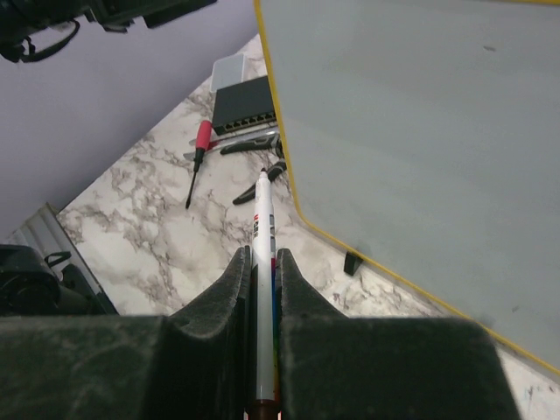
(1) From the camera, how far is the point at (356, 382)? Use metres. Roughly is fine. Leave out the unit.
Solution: 0.03
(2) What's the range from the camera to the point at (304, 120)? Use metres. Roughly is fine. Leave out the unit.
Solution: 0.31
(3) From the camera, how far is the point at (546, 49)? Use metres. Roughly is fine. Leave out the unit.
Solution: 0.15
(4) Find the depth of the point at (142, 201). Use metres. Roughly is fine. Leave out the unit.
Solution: 0.58
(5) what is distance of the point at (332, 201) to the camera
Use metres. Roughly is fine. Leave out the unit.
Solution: 0.36
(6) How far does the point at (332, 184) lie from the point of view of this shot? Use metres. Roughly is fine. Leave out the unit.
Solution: 0.34
